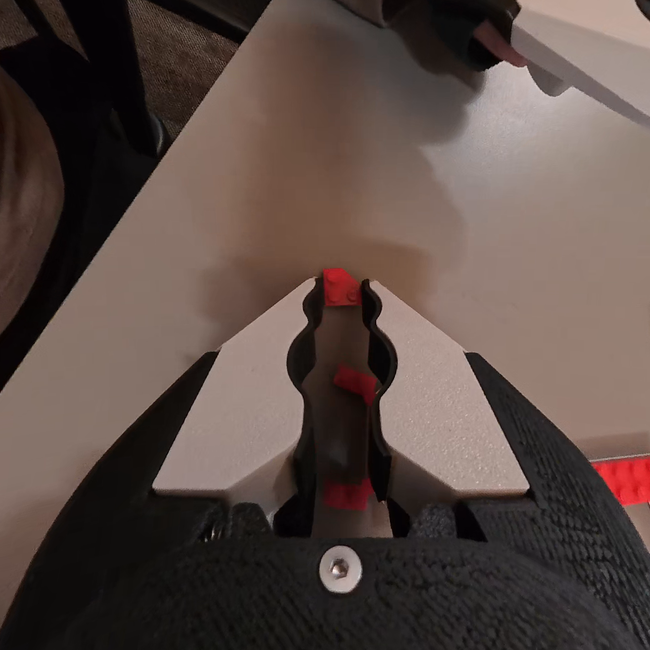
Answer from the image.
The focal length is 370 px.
[request] quick q: point <522, 539> under 5 in from the cam?
[reply] yes
[request] Give me the depth of point <647, 79>. Report lengths in inches. Leave out the unit.
[reply] 4
[request] Tell me if point <63, 350> is farther away than point <426, 94>.
[reply] no
[request] Depth of point <114, 470> from the viewer in inches? Leave out the unit.
[reply] 3
[request] Give me the difference in range between point <592, 114> and point <546, 638>, the first being farther. Report lengths in inches. Leave out the unit.
[reply] 6
[request] How far is point <426, 94> located from point <647, 79> in inches? Leave out the unit.
[reply] 4
